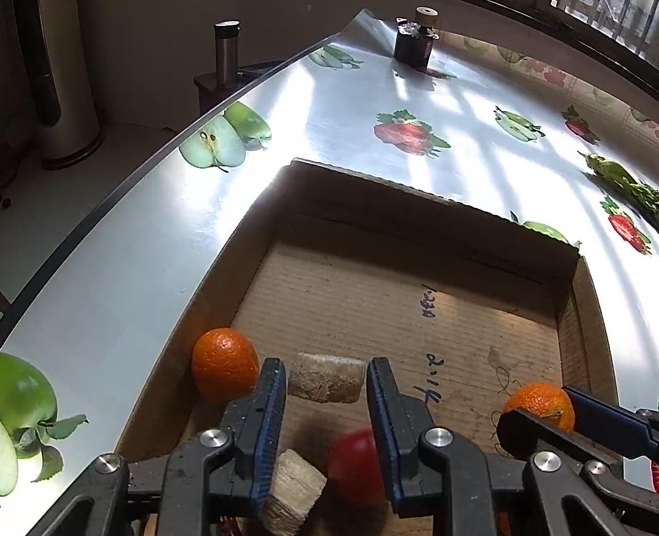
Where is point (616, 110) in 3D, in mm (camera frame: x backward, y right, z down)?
(-438, 502, -277)

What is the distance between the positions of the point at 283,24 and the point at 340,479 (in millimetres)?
1352

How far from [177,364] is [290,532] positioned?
0.255 feet

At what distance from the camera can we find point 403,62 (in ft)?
1.590

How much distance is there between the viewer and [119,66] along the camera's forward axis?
51.03 inches

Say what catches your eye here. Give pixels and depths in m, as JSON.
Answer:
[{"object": "orange", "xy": [224, 363], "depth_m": 0.132}, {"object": "red tomato", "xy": [358, 467], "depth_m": 0.115}, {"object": "beige round chunk", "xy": [327, 377], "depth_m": 0.113}, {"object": "shallow cardboard box", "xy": [423, 207], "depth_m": 0.207}]

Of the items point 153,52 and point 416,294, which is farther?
point 153,52

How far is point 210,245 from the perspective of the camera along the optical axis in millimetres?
204

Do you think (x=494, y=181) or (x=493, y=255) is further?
(x=494, y=181)

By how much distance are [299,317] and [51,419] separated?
0.139 metres

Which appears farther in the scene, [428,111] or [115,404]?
[428,111]

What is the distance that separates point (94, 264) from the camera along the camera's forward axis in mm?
164

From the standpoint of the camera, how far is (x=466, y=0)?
2.799ft

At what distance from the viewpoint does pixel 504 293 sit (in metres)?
0.210

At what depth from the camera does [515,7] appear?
869mm

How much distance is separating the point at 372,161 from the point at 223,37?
849 millimetres

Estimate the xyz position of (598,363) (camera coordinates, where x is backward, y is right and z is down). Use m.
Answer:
(-0.153, 0.148, 0.051)

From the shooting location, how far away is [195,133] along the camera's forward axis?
0.773ft
